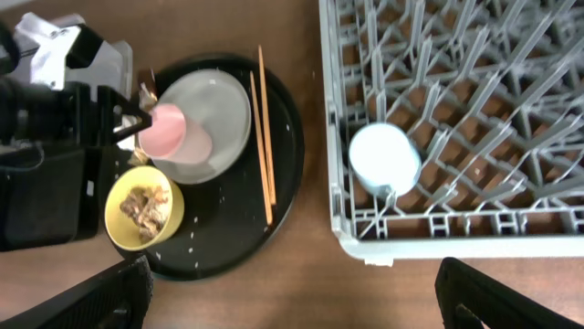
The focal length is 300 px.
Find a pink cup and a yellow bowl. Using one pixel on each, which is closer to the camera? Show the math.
Pink cup: at (175, 141), depth ≈ 38.9 cm
Yellow bowl: at (144, 176), depth ≈ 45.8 cm
Comparison: 38.9 < 45.8
Closer: pink cup
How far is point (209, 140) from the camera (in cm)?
46.0
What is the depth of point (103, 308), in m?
0.07
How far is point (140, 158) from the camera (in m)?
0.48
